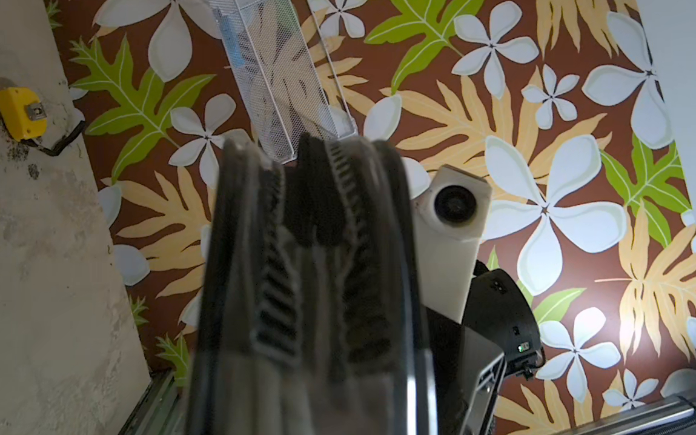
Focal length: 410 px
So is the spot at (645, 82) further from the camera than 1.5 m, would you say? Nope.
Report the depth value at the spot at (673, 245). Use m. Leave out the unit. 0.782
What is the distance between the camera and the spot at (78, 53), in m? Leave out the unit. 0.622
